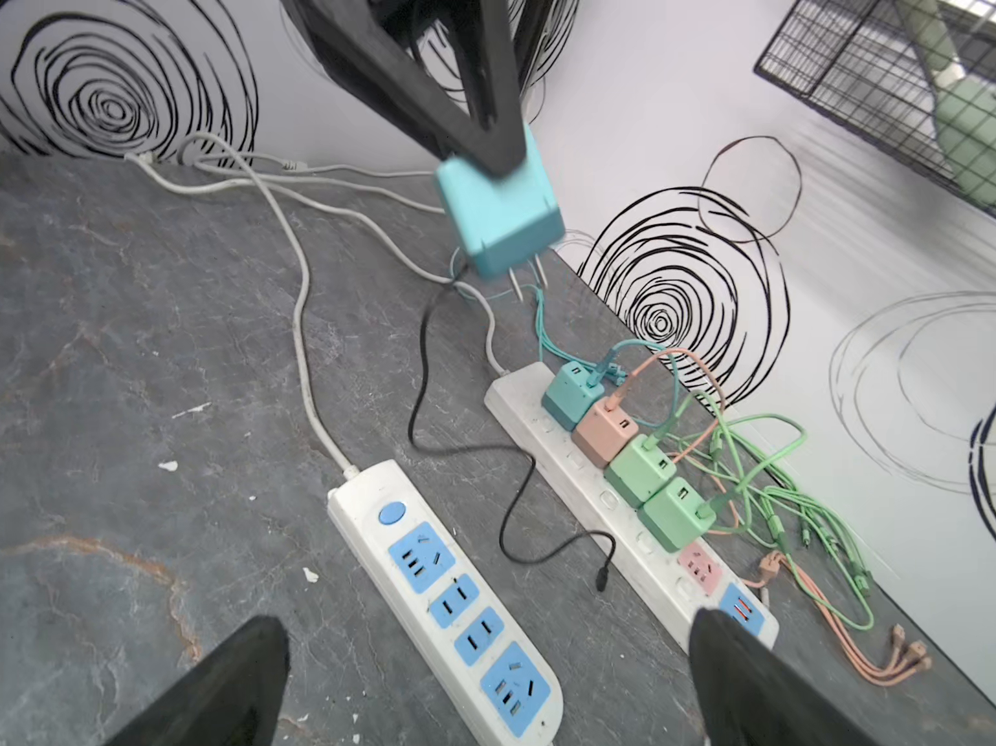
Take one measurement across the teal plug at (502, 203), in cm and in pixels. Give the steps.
Physical size: about 4.1 cm
Endpoints: (453, 225), (550, 183)
Size in the image = sqrt((550 - 453)^2 + (225 - 183)^2) = 106 px
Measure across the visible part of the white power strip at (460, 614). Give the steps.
Physical size: about 5.5 cm
Endpoints: (415, 643), (493, 593)
Size in the image = sqrt((493 - 415)^2 + (643 - 593)^2) = 93 px
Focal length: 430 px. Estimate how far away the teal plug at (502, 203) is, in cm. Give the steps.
Depth = focal length * physical size / size in the image = 430 * 4.1 / 106 = 16.6 cm
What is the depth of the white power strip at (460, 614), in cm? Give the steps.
Depth = focal length * physical size / size in the image = 430 * 5.5 / 93 = 25.4 cm
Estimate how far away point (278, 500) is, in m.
0.300
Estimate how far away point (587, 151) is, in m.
0.705
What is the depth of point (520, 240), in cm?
17.5
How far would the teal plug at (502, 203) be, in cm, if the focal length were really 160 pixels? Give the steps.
Depth = focal length * physical size / size in the image = 160 * 4.1 / 106 = 6.2 cm
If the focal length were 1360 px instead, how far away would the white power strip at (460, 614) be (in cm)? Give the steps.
Depth = focal length * physical size / size in the image = 1360 * 5.5 / 93 = 80.4 cm
